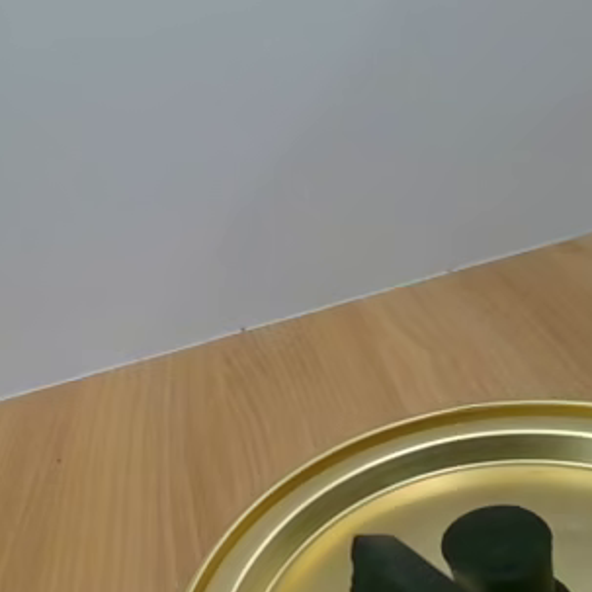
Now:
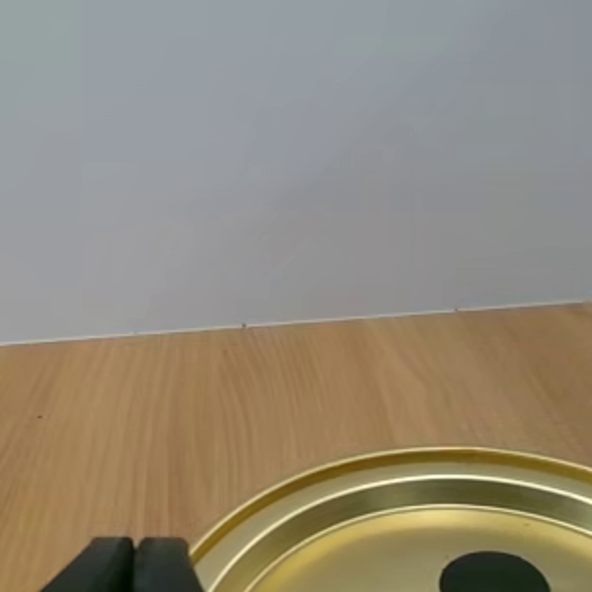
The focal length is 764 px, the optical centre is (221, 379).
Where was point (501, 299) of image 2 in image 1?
[492, 252]
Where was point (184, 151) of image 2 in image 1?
[147, 173]
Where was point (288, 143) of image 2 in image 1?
[246, 143]
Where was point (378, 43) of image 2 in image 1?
[312, 27]
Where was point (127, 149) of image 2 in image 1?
[92, 182]
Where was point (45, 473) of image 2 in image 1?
[72, 513]
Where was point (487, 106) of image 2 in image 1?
[434, 65]
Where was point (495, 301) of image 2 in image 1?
[486, 255]
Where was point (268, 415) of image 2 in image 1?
[279, 413]
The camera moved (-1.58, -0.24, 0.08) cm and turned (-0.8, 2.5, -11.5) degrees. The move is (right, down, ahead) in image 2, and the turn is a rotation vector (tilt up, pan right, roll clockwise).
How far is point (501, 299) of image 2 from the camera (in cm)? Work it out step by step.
In image 1: (492, 252)
Lens distortion: small
Corrected for the turn = (492, 252) rotated by (0.8, -2.5, 11.5) degrees = (476, 296)
Parallax in x = 476 - 501 = -25 px
Pixels from centre = 476 - 221 = 255 px
Depth = (focal length * move right - pixels from centre * move ahead) / parallax = (764 * (-1.58) - 255 * 0.08) / (-25) = (-1207.12 - 20.4) / (-25) = -1227.52 / (-25) = 49.1 cm
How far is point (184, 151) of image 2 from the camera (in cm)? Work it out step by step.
In image 1: (147, 173)
Lens distortion: small
Corrected for the turn = (147, 173) rotated by (0.8, -2.5, 11.5) degrees = (157, 147)
Parallax in x = 157 - 184 = -27 px
Pixels from centre = 157 - 221 = -64 px
Depth = (focal length * move right - pixels from centre * move ahead) / parallax = (764 * (-1.58) - (-64) * 0.08) / (-27) = (-1207.12 - (-5.12)) / (-27) = -1202 / (-27) = 44.5 cm
